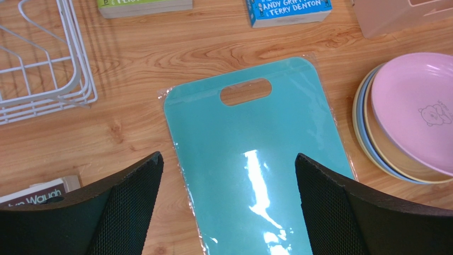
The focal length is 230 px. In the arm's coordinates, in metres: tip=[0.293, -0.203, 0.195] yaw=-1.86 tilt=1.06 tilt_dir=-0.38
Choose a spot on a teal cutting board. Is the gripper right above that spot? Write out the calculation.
Teal cutting board: at (239, 142)
Spot straight below the gripper: (207, 165)
Gap right in the picture ≈ 0.046 m
Gap up in the picture ≈ 0.035 m
Picture right, in the arm's axes = (cos(yaw), sin(yaw)) = (cos(-1.86), sin(-1.86)) = (-0.285, -0.958)
Picture up, in the arm's axes = (-sin(yaw), cos(yaw)) = (0.958, -0.285)
Move = gap right × picture right + gap up × picture up = 0.046 × (-0.285, -0.958) + 0.035 × (0.958, -0.285) = (0.020, -0.054) m
New position = tip + move = (0.293, -0.203) + (0.020, -0.054) = (0.313, -0.257) m
Distance to move = √(0.020² + (-0.054)²) = 0.058 m
Lined up (within 0.02 m)? 0.058 ≥ 0.02, so no
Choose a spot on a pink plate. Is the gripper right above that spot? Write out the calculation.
Pink plate: at (412, 85)
Spot straight below the gripper: (207, 165)
Gap right in the picture ≈ 0.304 m
Gap up in the picture ≈ 0.122 m
Picture right, in the arm's axes = (cos(yaw), sin(yaw)) = (cos(-1.86), sin(-1.86)) = (-0.285, -0.958)
Picture up, in the arm's axes = (-sin(yaw), cos(yaw)) = (0.958, -0.285)
Move = gap right × picture right + gap up × picture up = 0.304 × (-0.285, -0.958) + 0.122 × (0.958, -0.285) = (0.030, -0.326) m
New position = tip + move = (0.293, -0.203) + (0.030, -0.326) = (0.323, -0.529) m
Distance to move = √(0.030² + (-0.326)²) = 0.327 m
Lined up (within 0.02 m)? 0.327 ≥ 0.02, so no
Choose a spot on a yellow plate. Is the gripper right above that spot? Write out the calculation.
Yellow plate: at (416, 171)
Spot straight below the gripper: (207, 165)
Gap right in the picture ≈ 0.297 m
Gap up in the picture ≈ -0.007 m
Picture right, in the arm's axes = (cos(yaw), sin(yaw)) = (cos(-1.86), sin(-1.86)) = (-0.285, -0.958)
Picture up, in the arm's axes = (-sin(yaw), cos(yaw)) = (0.958, -0.285)
Move = gap right × picture right + gap up × picture up = 0.297 × (-0.285, -0.958) + (-0.007) × (0.958, -0.285) = (-0.091, -0.283) m
New position = tip + move = (0.293, -0.203) + (-0.091, -0.283) = (0.202, -0.486) m
Distance to move = √((-0.091)² + (-0.283)²) = 0.297 m
Lined up (within 0.02 m)? 0.297 ≥ 0.02, so no
